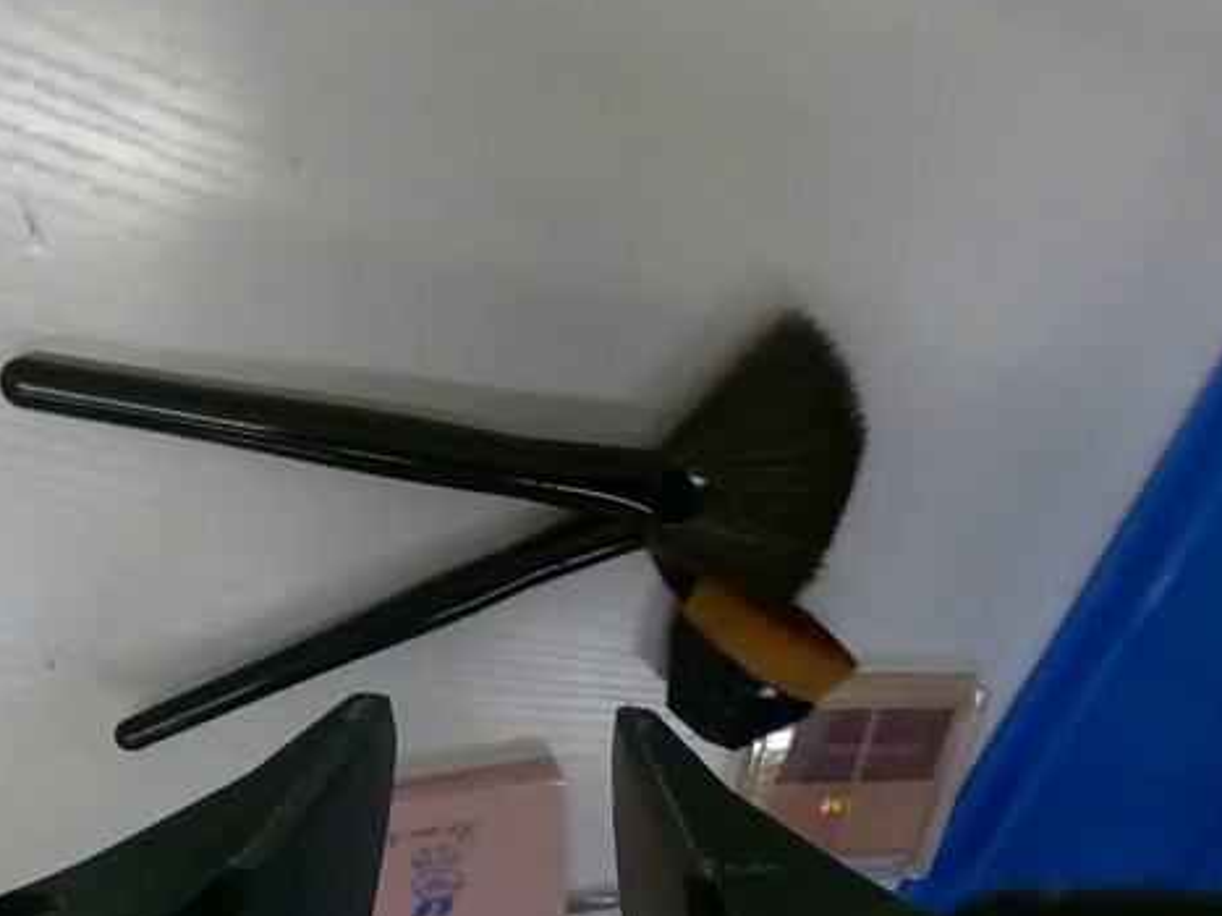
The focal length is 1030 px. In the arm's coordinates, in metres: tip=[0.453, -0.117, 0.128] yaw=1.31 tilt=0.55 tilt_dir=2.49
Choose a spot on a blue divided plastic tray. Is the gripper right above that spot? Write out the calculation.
Blue divided plastic tray: at (1184, 747)
Where the gripper would land: (411, 517)
Error right in the picture ≈ 0.185 m
Error up in the picture ≈ -0.055 m
Picture right, in the arm's axes = (cos(yaw), sin(yaw)) = (cos(1.31), sin(1.31)) = (0.258, 0.966)
Picture up, in the arm's axes = (-sin(yaw), cos(yaw)) = (-0.966, 0.258)
Move = error right · picture right + error up · picture up = 0.185 · (0.258, 0.966) + (-0.055) · (-0.966, 0.258) = (0.101, 0.165) m
Target = tip + move = (0.453, -0.117) + (0.101, 0.165) = (0.554, 0.048) m
Distance to move = √(0.101² + 0.165²) = 0.193 m
Lined up (within 0.02 m)? 0.193 ≥ 0.02, so no
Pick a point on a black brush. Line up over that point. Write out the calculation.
Black brush: at (741, 493)
Where the gripper would land: (411, 517)
Error right in the picture ≈ 0.075 m
Error up in the picture ≈ 0.007 m
Picture right, in the arm's axes = (cos(yaw), sin(yaw)) = (cos(1.31), sin(1.31)) = (0.258, 0.966)
Picture up, in the arm's axes = (-sin(yaw), cos(yaw)) = (-0.966, 0.258)
Move = error right · picture right + error up · picture up = 0.075 · (0.258, 0.966) + 0.007 · (-0.966, 0.258) = (0.013, 0.074) m
Target = tip + move = (0.453, -0.117) + (0.013, 0.074) = (0.466, -0.043) m
Distance to move = √(0.013² + 0.074²) = 0.075 m
Lined up to begin with (within 0.02 m)? 0.075 ≥ 0.02, so no
